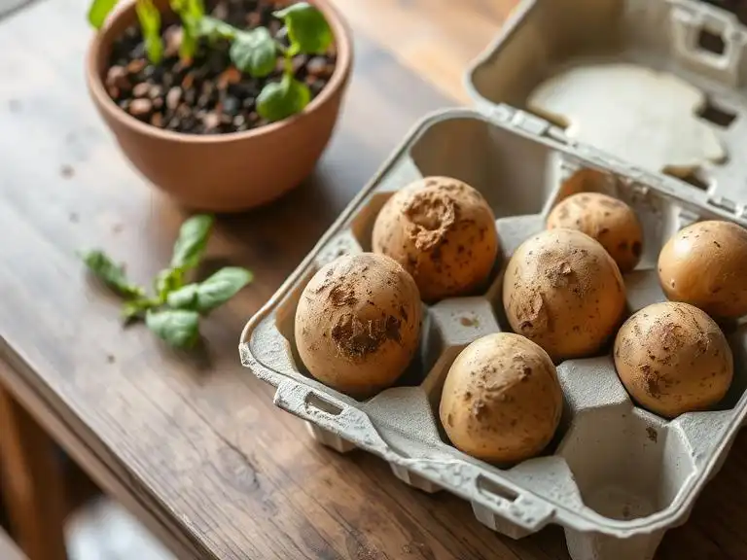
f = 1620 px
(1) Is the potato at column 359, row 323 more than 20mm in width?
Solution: Yes.
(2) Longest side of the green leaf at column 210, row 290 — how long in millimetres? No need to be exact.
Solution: 37
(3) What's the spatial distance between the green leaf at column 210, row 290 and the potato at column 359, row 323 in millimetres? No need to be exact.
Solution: 113
